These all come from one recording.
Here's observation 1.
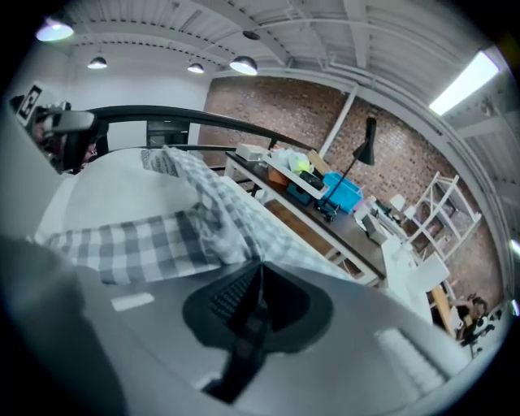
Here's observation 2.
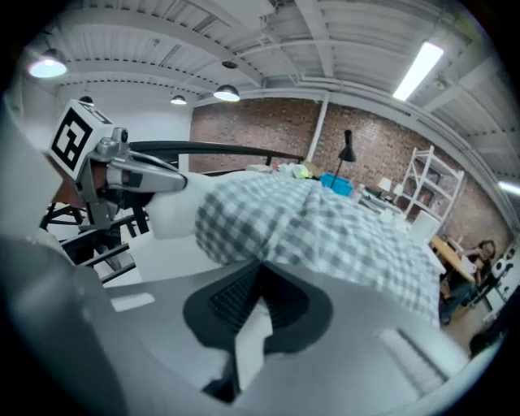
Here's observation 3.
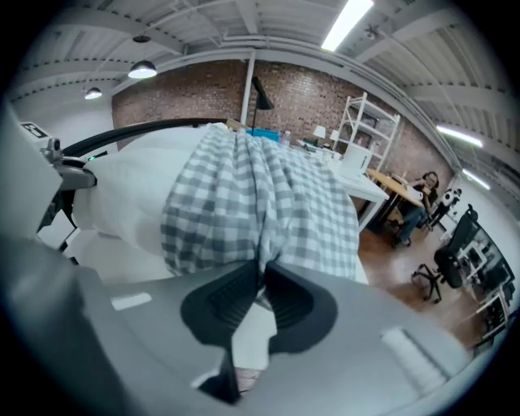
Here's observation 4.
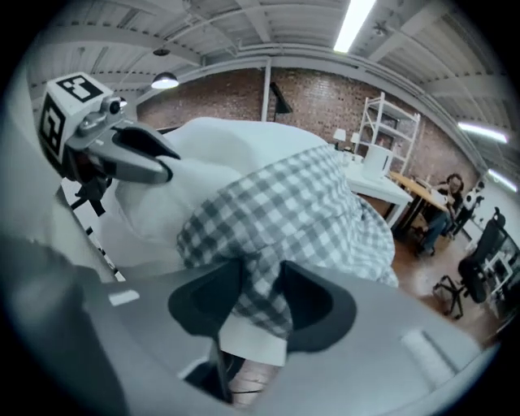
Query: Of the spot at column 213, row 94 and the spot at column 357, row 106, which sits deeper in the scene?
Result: the spot at column 213, row 94
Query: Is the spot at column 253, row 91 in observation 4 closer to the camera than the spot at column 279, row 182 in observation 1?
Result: nope
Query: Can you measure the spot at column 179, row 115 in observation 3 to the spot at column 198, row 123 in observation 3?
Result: 232 cm
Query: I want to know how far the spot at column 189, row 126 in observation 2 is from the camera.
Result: 497 cm
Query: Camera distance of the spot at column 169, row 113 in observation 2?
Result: 380 cm
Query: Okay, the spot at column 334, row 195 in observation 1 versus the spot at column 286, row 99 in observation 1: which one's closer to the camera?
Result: the spot at column 334, row 195 in observation 1
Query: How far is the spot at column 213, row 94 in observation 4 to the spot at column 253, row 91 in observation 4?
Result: 113 cm
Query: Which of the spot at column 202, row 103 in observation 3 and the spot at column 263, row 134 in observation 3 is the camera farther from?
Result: the spot at column 202, row 103 in observation 3
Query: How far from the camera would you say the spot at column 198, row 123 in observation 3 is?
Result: 123 cm
